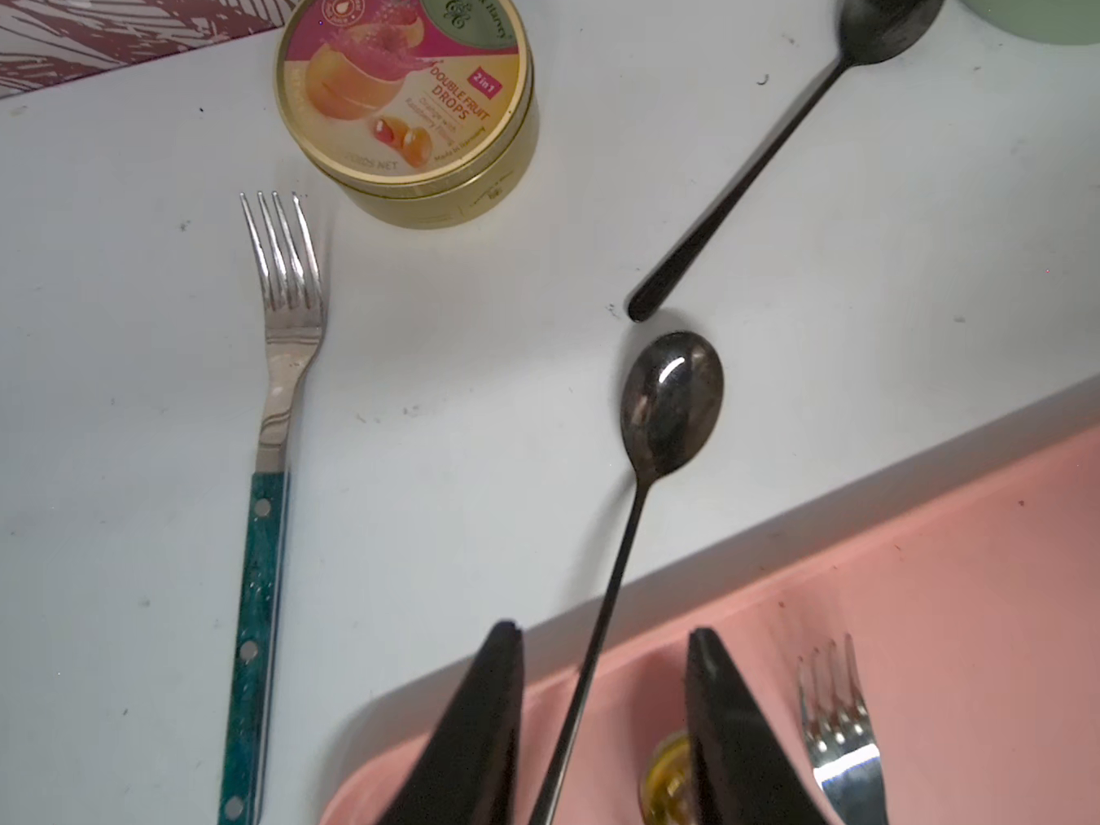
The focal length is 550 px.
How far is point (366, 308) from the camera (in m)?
0.230
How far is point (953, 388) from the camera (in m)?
0.227
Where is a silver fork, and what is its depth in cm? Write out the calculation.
Pixel: (834, 712)
Opposite edges: (807, 750), (873, 734)
Size in the image = √((873 - 807)² + (750 - 734)²) = 68 px
True size ≈ 2.4 cm
Distance from the camera = focal length × true size / size in the image = 550 × 2.4 / 68 = 19.4 cm
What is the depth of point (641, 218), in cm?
24.1
